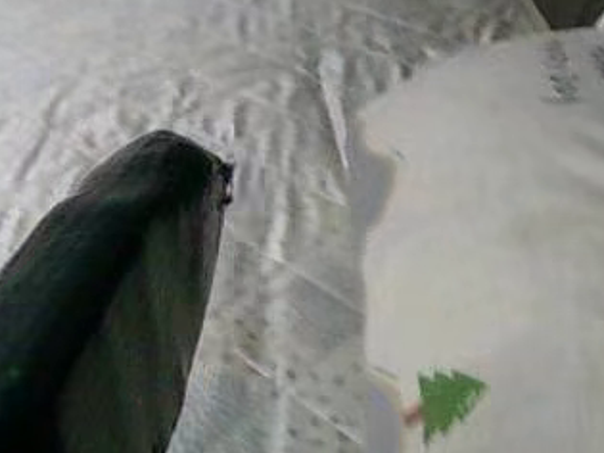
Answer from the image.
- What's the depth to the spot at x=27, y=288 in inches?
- Depth: 2.7 in.
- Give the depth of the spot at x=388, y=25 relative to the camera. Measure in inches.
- 42.8 in or so.
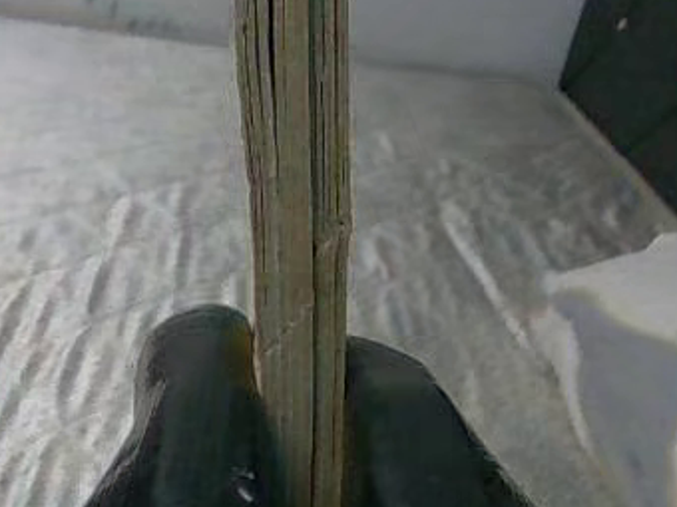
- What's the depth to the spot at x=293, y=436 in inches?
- Depth: 2.9 in.
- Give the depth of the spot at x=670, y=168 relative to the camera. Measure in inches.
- 46.3 in or so.
